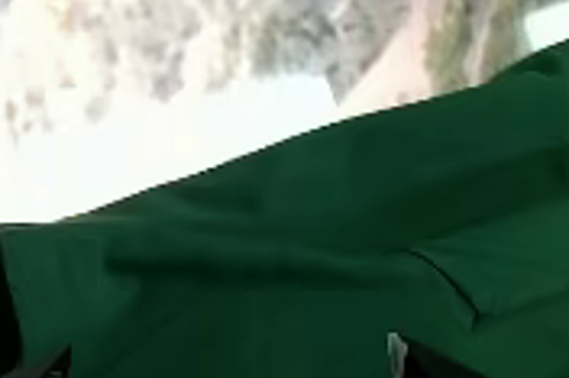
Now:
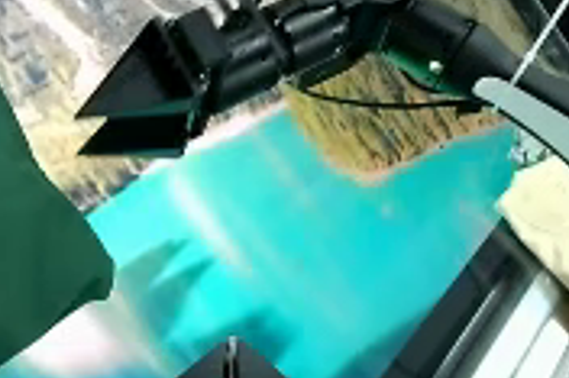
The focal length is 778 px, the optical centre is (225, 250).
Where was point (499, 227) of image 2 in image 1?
out of view
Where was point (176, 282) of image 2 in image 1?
out of view
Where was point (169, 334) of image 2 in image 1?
out of view
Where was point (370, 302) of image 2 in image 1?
out of view
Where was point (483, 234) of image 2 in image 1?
out of view
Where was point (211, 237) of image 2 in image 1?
out of view
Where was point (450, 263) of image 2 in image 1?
out of view
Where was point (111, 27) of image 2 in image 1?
out of view
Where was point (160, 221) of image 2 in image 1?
out of view
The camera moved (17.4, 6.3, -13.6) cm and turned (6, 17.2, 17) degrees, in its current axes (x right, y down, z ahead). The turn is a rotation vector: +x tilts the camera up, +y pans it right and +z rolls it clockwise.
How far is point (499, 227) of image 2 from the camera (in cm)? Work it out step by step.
In image 1: out of view, so can't triangulate
Estimated depth ~ 88.2 cm
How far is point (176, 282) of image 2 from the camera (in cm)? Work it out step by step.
In image 1: out of view, so can't triangulate
Estimated depth ~ 62.7 cm
